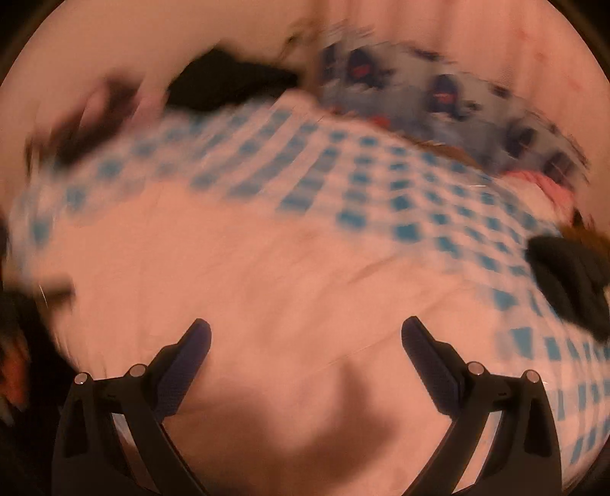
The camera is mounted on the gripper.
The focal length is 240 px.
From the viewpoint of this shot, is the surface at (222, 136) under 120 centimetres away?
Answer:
yep
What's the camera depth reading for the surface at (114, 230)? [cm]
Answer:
30.1 centimetres
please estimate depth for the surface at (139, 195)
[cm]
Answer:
37.8 centimetres
